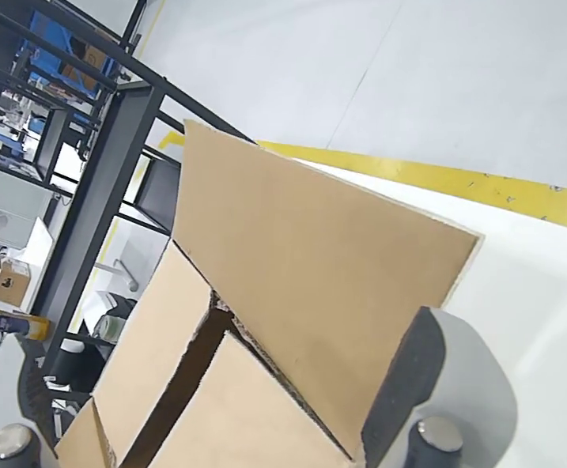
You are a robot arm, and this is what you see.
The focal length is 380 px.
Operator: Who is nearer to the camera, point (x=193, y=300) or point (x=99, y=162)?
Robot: Point (x=193, y=300).
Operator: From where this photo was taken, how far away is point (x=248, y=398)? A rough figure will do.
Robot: 23 cm.
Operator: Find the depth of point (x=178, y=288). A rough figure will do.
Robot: 35 cm.
